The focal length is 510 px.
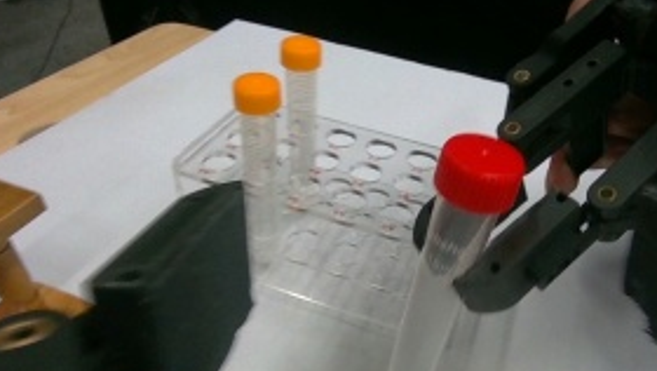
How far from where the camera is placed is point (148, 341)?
0.07 meters

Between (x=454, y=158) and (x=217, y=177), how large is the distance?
165 mm

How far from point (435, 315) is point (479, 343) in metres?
0.14

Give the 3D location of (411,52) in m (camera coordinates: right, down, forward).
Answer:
(0.186, -0.293, 1.117)

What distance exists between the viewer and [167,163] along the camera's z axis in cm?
38.5

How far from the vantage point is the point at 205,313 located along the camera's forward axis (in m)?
0.08

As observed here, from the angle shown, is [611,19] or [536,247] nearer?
[536,247]

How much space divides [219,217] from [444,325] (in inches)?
3.48

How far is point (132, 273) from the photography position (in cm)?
7.3

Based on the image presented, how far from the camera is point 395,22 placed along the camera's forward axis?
3.603 ft

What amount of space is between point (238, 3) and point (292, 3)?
0.621 feet

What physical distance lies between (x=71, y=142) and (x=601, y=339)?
1.266 ft

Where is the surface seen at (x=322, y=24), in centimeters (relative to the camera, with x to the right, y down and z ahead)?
(-1.0, -38.3, 122.8)

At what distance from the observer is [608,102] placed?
0.535ft

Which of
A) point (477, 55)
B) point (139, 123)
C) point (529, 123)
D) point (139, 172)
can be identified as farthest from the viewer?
point (477, 55)

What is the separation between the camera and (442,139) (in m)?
0.42

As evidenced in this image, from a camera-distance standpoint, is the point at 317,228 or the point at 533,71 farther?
the point at 317,228

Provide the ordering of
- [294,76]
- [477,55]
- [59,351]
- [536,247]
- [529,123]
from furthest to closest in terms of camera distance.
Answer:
[477,55], [294,76], [529,123], [536,247], [59,351]

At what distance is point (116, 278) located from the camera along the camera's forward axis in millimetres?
72

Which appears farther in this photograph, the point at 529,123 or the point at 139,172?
the point at 139,172

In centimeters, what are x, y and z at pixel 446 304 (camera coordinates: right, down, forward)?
(3.4, 3.4, 14.4)

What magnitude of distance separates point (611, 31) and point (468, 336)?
0.563ft

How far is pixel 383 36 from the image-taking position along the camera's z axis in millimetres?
1137
